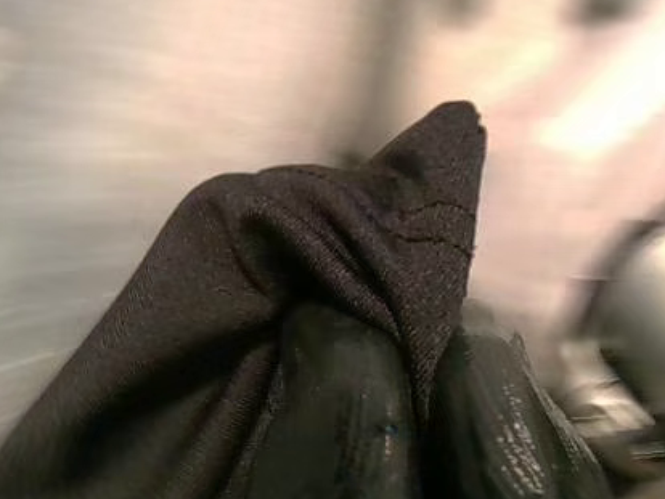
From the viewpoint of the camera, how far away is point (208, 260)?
0.314 feet

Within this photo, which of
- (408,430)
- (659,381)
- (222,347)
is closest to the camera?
(408,430)

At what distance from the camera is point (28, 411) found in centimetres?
9.7

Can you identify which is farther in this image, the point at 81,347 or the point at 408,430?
the point at 81,347

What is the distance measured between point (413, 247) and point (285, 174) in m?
0.026

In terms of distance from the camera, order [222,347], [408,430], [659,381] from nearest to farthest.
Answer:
[408,430] < [222,347] < [659,381]

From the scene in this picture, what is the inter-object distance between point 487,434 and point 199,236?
53 millimetres

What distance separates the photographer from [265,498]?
62 millimetres

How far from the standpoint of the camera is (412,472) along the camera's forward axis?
2.40 inches

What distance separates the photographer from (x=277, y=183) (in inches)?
3.72

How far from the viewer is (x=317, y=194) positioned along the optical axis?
0.089 m

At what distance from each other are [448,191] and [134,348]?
50 millimetres

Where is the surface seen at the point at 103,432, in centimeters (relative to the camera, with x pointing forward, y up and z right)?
(9.3, -2.6, -3.3)

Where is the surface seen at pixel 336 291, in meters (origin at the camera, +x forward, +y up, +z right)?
(0.079, -0.005, 0.000)

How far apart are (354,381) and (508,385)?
16 millimetres

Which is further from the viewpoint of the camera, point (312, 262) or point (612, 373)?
point (612, 373)

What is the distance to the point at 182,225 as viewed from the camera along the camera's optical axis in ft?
0.339

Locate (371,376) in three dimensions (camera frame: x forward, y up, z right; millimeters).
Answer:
(68, -13, 4)

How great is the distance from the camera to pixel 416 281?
77 mm

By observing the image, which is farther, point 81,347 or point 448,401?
point 81,347

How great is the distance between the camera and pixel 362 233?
8.1 cm

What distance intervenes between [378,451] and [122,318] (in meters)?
0.055
